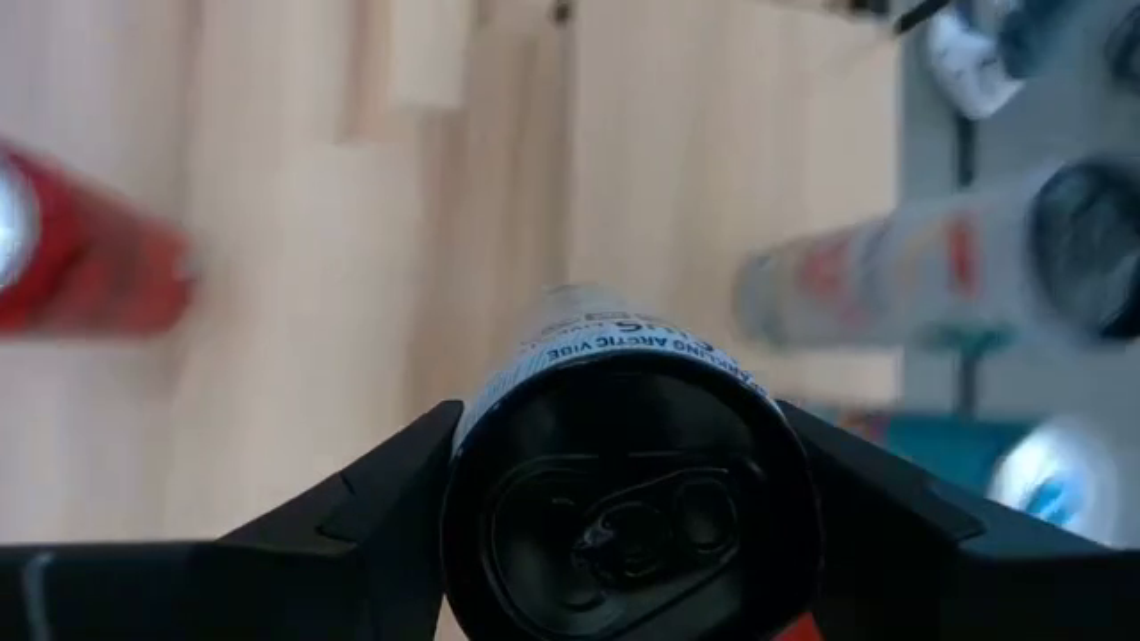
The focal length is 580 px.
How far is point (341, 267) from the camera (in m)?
0.30
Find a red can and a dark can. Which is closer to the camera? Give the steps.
Red can: pixel (97, 278), depth ≈ 20.3 cm
Dark can: pixel (631, 522), depth ≈ 7.9 cm
Depths: 7.9 < 20.3
Closer to the camera: dark can
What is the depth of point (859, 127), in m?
0.33
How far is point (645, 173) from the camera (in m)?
0.30
